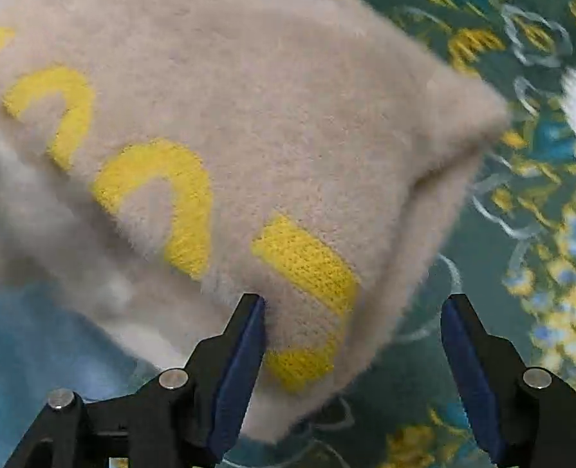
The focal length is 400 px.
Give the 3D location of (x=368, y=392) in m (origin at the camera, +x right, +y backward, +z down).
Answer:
(0.046, -0.224, 0.098)

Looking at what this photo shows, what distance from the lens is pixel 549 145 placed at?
8.53 inches

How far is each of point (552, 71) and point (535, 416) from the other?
0.257m

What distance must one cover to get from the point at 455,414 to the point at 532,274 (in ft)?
0.340

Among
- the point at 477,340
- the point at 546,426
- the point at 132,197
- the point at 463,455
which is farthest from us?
the point at 463,455

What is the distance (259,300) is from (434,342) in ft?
0.481

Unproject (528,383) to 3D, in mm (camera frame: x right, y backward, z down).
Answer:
(50, -69, 34)

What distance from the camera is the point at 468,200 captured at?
222mm

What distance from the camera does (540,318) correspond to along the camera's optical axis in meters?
0.216

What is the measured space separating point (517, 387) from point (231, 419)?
0.215ft

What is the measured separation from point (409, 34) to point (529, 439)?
24.5 cm

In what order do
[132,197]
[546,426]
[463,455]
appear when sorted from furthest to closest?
[463,455] → [132,197] → [546,426]

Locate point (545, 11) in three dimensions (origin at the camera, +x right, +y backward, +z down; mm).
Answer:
(191, -217, -169)

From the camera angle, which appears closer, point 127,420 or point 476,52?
point 127,420

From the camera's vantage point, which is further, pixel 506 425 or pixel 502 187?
pixel 502 187

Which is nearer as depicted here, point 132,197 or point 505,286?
point 132,197

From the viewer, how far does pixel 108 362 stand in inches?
8.50

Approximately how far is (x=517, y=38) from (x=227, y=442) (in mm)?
291

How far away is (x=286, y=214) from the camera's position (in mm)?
133

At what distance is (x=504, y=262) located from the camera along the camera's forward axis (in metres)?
0.219

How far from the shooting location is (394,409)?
222 mm

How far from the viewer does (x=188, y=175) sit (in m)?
0.135

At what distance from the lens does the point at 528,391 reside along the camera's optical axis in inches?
2.67
